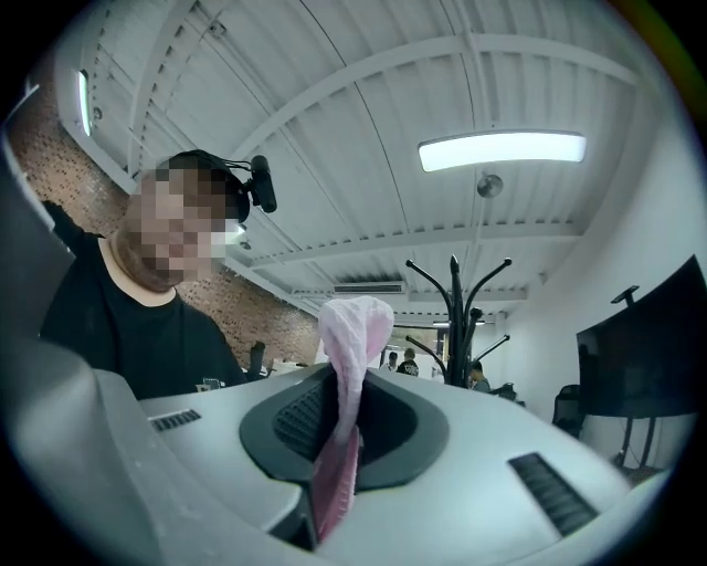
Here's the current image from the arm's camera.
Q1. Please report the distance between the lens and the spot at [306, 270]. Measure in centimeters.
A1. 355.4 centimeters

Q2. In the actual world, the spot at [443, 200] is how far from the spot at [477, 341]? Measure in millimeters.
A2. 3824 millimeters

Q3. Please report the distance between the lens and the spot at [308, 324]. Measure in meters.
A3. 5.336 meters

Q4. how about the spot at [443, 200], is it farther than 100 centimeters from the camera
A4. Yes

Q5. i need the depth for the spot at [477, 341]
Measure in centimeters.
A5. 344.7 centimeters

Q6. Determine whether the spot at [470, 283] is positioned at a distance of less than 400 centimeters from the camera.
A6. Yes

